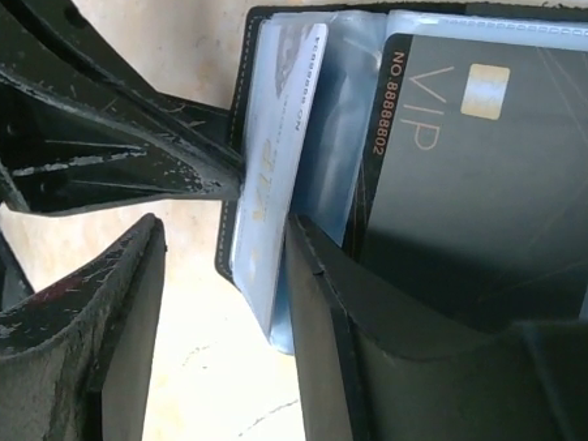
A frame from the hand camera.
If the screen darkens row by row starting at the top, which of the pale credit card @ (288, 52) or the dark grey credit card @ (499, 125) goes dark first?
the pale credit card
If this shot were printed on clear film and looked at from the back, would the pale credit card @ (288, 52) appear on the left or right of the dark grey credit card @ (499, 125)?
right
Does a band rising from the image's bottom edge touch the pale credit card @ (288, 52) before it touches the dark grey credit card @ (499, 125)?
no
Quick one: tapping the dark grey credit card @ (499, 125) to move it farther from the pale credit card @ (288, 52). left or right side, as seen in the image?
left
